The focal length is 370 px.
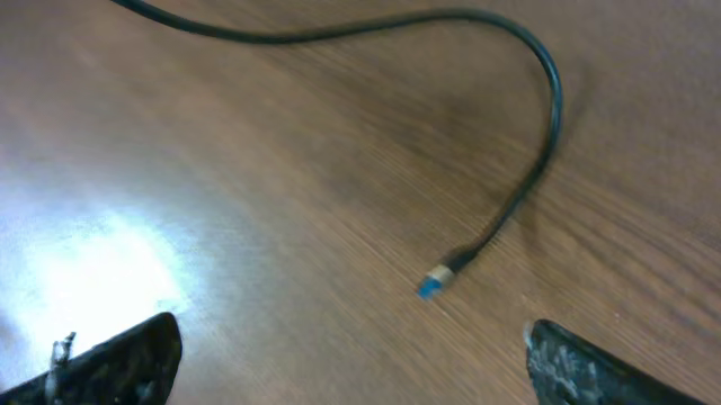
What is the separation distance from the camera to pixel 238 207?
248 millimetres

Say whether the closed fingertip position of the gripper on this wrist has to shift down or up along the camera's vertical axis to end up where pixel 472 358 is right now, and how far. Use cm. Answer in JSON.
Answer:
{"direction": "down", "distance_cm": 4.5}

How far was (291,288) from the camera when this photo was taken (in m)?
0.22

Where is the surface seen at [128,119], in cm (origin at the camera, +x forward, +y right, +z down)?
(30.1, -19.0, -6.8)

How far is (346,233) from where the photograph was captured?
0.22m

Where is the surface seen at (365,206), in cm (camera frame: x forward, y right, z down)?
(22.7, 0.5, 0.3)

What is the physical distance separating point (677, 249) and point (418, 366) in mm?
142

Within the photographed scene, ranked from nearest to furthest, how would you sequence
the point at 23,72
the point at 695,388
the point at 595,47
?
1. the point at 695,388
2. the point at 595,47
3. the point at 23,72

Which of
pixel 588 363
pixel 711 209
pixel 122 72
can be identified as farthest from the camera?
pixel 122 72

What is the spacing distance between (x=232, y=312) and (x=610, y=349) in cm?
20.4

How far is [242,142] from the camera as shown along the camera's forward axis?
26.6 centimetres

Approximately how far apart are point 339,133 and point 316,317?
12.0 cm

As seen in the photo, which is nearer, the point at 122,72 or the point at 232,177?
the point at 232,177

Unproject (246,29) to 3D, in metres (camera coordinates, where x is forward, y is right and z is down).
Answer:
(0.305, -0.093, -0.144)

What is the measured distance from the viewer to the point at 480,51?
0.24 metres

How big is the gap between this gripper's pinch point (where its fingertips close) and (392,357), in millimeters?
112

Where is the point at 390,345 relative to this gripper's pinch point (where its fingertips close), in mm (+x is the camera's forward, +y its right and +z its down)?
(102, 18, 43)

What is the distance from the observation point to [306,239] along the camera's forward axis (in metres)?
0.23

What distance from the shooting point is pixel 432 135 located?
0.762 feet

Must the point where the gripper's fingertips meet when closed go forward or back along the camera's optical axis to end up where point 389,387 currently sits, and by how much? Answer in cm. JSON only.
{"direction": "forward", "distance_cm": 9.5}

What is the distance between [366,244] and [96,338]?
0.19 meters

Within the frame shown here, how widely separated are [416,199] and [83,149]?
0.916 feet

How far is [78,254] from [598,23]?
39.3 centimetres

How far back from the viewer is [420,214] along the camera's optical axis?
217 millimetres

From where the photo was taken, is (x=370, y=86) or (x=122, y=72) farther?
(x=122, y=72)

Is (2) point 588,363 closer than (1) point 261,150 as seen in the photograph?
Yes

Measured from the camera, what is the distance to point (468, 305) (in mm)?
194
